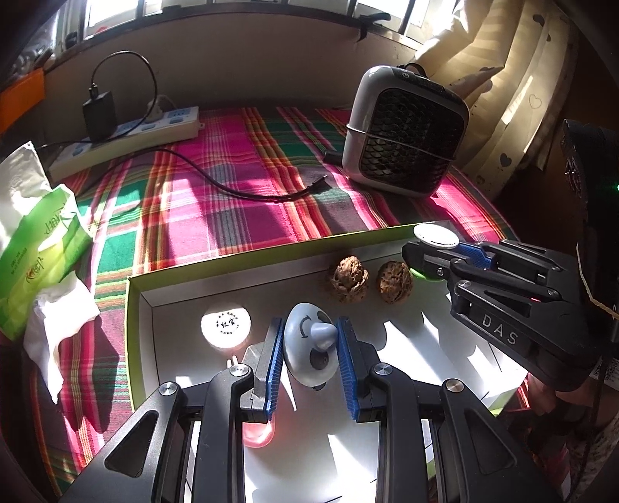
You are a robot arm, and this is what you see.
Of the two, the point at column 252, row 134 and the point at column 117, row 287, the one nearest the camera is the point at column 117, row 287.
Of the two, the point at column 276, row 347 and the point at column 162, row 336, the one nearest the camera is the point at column 276, row 347.
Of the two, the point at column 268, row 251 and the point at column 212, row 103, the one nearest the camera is the point at column 268, row 251.
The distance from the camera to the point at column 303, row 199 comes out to 21.2 cm.
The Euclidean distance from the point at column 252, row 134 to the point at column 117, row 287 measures 25.6 cm.
